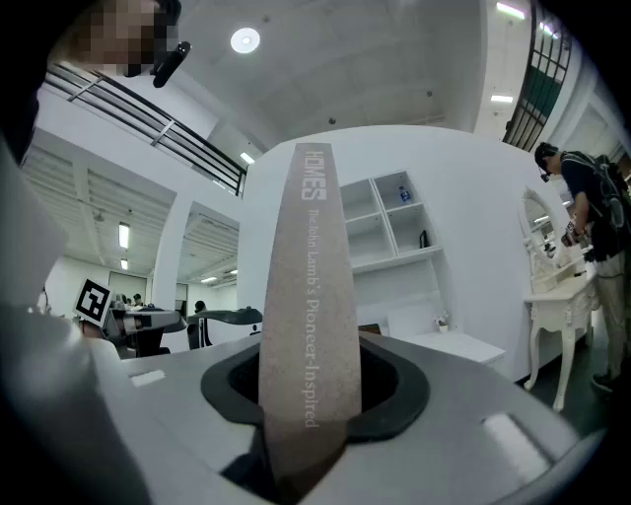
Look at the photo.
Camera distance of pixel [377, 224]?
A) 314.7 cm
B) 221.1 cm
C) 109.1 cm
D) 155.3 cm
C)
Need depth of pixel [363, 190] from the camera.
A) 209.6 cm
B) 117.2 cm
B)
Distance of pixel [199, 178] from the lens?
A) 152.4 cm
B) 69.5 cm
A)
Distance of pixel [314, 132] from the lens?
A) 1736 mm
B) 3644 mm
B)
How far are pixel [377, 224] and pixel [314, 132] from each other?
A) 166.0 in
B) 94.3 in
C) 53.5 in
A)
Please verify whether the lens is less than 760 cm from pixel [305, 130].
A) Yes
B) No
A)
